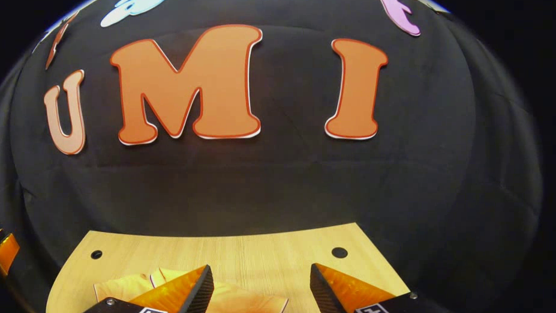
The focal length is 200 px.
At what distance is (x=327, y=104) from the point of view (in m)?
0.417

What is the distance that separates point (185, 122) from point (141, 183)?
24.1 cm

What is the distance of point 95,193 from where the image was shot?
403 mm

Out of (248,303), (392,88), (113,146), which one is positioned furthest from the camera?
(392,88)

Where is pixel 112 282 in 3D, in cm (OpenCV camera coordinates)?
(-45.8, 37.8, 26.6)

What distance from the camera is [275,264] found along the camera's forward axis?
0.455m

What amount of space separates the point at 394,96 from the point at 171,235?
84.2cm

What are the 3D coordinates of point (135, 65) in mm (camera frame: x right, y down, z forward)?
(-297, -249, 291)

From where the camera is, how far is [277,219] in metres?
0.564

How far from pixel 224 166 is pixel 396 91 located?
512 mm

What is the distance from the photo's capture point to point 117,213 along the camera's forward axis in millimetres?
453

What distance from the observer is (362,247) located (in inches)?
20.10

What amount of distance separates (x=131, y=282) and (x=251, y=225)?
16.93 inches

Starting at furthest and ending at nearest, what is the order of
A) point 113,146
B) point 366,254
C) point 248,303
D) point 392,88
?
point 366,254 > point 392,88 > point 113,146 > point 248,303

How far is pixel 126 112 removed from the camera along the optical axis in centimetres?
33.3

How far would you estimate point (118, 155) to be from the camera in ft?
1.230

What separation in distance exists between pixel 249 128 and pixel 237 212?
285 millimetres

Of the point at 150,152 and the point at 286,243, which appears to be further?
the point at 286,243

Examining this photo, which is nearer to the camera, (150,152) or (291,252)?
(150,152)

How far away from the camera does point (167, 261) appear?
41.5 centimetres

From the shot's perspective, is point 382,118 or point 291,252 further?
point 291,252

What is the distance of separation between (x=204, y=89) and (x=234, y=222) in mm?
432

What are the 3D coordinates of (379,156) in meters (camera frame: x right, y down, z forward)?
(0.297, -0.010, 0.507)
